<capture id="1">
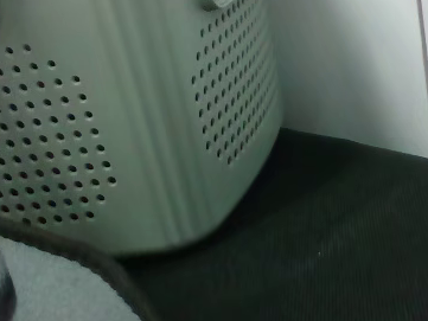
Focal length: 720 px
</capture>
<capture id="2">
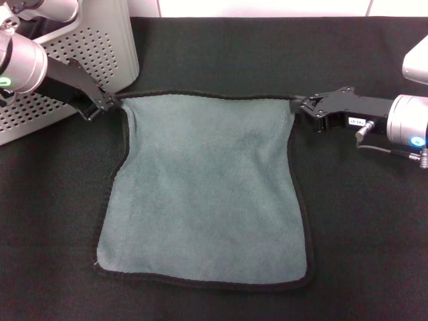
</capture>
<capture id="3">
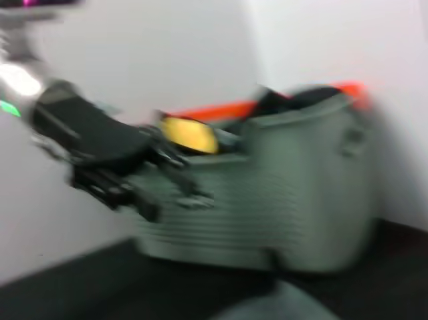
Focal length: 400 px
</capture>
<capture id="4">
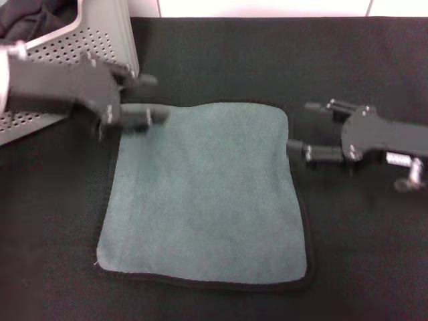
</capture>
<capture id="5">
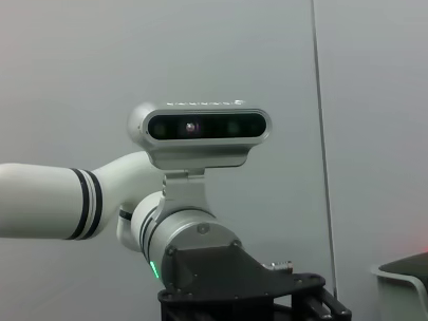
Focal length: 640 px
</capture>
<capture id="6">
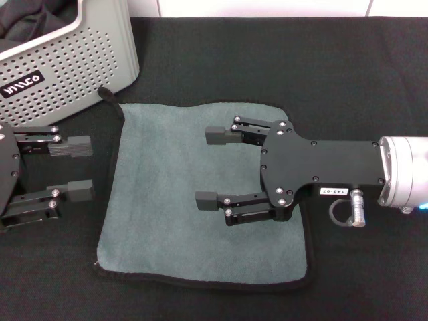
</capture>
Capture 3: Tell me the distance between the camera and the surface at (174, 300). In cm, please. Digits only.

50.1

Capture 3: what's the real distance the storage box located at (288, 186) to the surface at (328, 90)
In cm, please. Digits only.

17.1

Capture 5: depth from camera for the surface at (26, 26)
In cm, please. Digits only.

66.3

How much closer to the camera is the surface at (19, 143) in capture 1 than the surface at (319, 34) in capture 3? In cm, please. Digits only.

25.8

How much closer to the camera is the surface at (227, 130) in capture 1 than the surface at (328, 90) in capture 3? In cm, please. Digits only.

11.7

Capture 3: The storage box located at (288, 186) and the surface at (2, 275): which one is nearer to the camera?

storage box located at (288, 186)

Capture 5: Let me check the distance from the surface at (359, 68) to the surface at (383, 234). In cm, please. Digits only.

18.0

